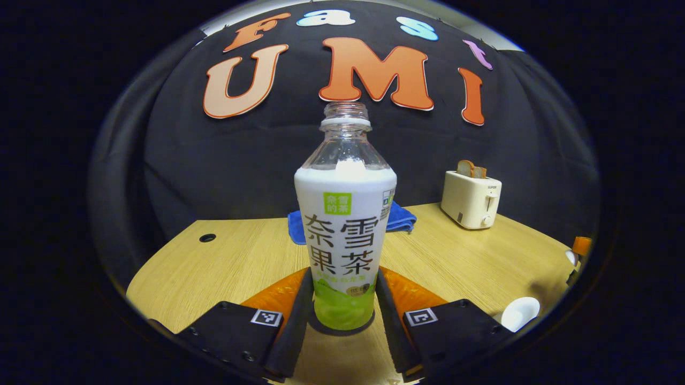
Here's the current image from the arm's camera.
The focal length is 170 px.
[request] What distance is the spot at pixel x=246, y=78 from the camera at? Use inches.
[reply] 9.8 in from the camera.
